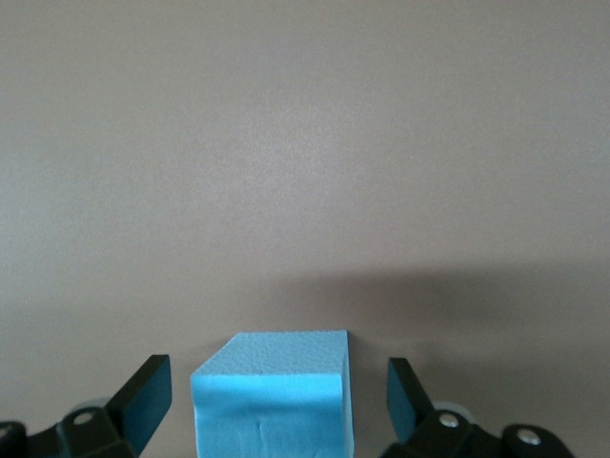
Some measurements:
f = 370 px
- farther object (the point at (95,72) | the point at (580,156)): The point at (95,72).
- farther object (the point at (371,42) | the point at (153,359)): The point at (371,42).
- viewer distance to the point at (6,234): 213 mm.
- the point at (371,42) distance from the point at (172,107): 110 mm.
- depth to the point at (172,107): 200 mm.
